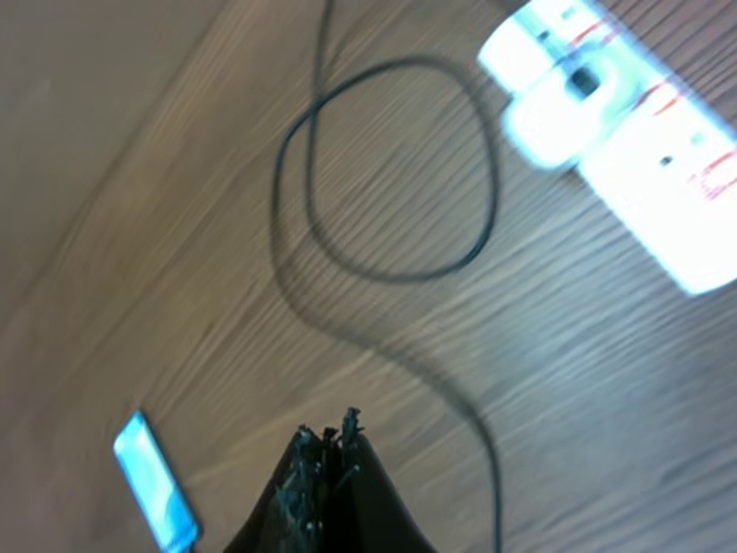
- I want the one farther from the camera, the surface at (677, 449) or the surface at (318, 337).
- The surface at (318, 337).
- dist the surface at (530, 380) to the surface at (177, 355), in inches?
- 15 inches.
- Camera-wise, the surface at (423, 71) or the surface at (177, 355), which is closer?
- The surface at (423, 71).
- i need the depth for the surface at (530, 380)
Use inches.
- 14 inches.
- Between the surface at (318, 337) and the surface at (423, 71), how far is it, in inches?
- 9 inches.
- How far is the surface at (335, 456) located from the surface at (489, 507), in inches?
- 13 inches.
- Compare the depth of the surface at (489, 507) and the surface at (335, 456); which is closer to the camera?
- The surface at (335, 456).
